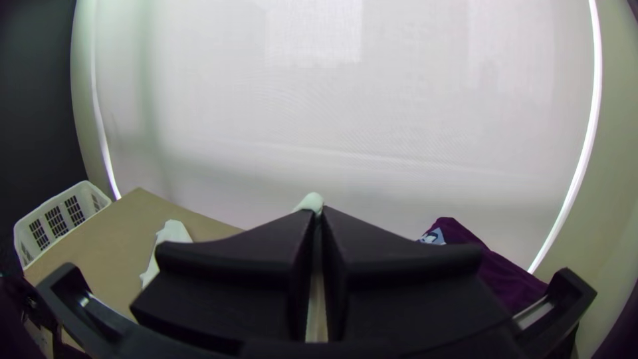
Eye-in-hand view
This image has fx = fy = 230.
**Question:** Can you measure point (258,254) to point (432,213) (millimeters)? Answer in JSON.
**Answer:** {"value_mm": 545}

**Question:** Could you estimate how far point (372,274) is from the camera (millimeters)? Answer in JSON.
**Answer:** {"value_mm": 36}

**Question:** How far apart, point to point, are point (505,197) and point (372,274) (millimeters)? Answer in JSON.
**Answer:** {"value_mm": 610}

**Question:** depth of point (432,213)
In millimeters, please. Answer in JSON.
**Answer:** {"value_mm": 491}

